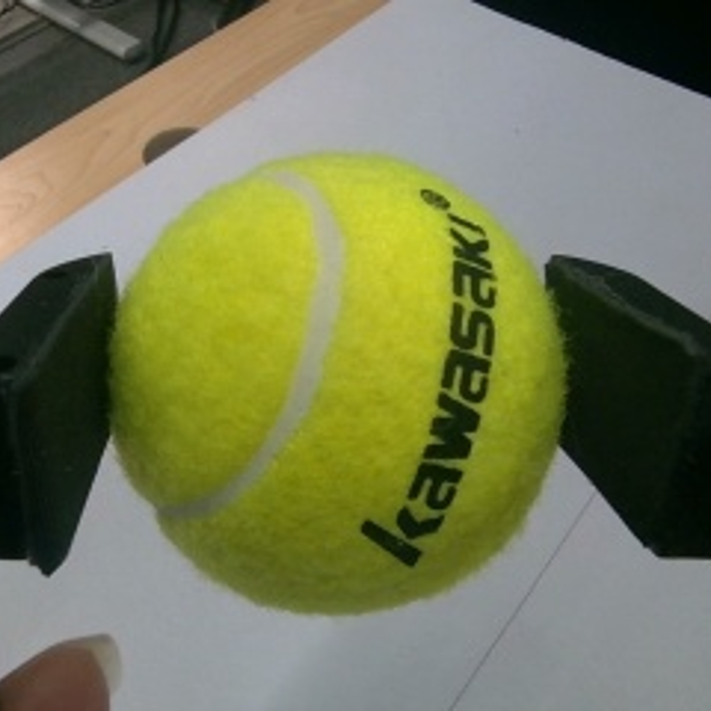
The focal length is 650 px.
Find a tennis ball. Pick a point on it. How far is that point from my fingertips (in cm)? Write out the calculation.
Where the fingertips would meet: pixel (315, 328), depth: about 10.8 cm
Tennis ball: pixel (342, 368), depth: about 8.1 cm
Forward = object depth - fingertip depth = 8.1 - 10.8 = -2.7 cm
Right of the fingertips: about 0.2 cm
Down from the fingertips: about 0.6 cm
Straight-line distance = sqrt(forward^2 + right^2 + down^2) = sqrt((-2.7)^2 + 0.2^2 + 0.6^2) = 2.8 cm
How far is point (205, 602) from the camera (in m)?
0.245
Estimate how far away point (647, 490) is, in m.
0.085
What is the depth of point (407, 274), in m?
0.084
